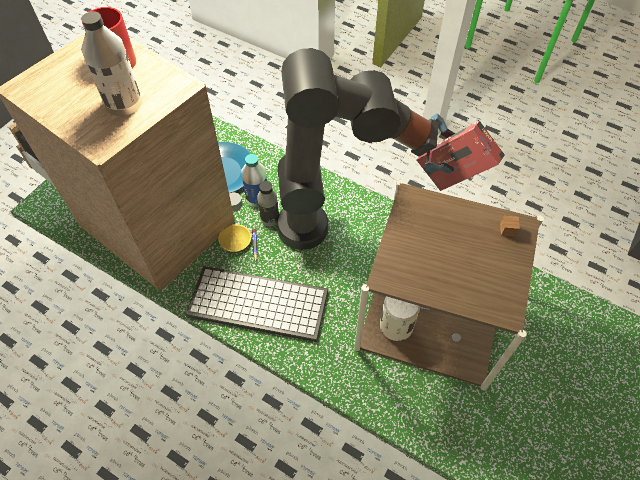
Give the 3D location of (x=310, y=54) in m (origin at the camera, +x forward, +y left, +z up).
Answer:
(1.031, 0.017, 0.331)

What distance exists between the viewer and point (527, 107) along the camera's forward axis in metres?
2.62

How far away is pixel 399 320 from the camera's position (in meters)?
1.17

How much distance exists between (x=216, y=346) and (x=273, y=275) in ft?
2.42

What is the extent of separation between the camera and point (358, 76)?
3.736 ft

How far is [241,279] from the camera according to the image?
133.4 centimetres

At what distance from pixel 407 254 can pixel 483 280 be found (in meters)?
0.14

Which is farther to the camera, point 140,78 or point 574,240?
point 574,240

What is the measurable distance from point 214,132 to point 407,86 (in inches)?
67.71

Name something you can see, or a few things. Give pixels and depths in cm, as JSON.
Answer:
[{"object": "bottle", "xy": [268, 204], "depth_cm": 135.9}, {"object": "keyboard", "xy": [258, 303], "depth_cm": 130.0}]

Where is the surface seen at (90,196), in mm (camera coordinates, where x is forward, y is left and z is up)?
(1146, 456, 86)

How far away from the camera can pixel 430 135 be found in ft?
3.89

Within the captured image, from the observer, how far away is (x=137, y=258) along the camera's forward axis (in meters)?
1.25

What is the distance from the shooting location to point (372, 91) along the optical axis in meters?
1.11

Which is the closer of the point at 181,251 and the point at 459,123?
the point at 181,251

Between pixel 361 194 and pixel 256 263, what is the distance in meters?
0.33

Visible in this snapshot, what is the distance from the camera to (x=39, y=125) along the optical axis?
3.382 ft

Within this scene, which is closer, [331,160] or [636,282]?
[636,282]
